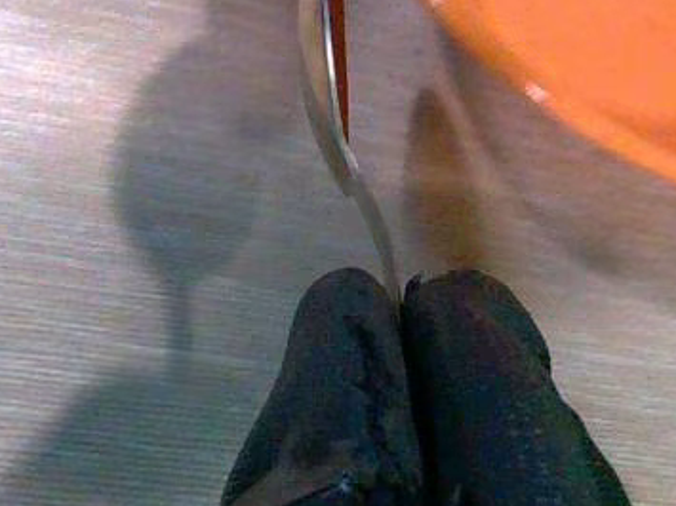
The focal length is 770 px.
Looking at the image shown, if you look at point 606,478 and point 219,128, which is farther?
point 219,128

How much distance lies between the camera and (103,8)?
0.182m

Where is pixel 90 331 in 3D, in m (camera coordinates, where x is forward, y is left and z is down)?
(0.154, 0.049, 0.016)

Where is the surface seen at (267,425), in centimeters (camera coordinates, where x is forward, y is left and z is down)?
(6.9, 0.6, 1.5)

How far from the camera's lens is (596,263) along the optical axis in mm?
177

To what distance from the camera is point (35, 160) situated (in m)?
0.165

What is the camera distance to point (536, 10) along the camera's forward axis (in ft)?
0.638

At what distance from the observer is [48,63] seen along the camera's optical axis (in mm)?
174

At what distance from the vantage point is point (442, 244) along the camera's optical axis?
172mm

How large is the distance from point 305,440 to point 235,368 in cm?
9.3

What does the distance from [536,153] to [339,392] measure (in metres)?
0.131

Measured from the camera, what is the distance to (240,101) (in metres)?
0.178

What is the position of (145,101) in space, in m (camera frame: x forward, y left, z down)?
(0.175, 0.043, -0.034)

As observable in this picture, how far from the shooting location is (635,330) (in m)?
0.173

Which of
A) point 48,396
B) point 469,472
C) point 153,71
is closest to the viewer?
point 469,472

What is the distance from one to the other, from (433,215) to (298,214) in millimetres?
30

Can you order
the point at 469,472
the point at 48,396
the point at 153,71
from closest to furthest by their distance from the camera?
the point at 469,472
the point at 48,396
the point at 153,71

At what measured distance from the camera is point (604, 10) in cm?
19.9

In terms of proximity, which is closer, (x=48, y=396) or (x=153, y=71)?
(x=48, y=396)

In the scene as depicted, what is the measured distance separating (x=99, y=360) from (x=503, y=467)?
4.27 inches

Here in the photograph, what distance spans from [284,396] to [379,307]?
0.060 ft

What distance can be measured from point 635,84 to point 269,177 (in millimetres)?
94

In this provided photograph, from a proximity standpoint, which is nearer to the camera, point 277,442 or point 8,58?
point 277,442
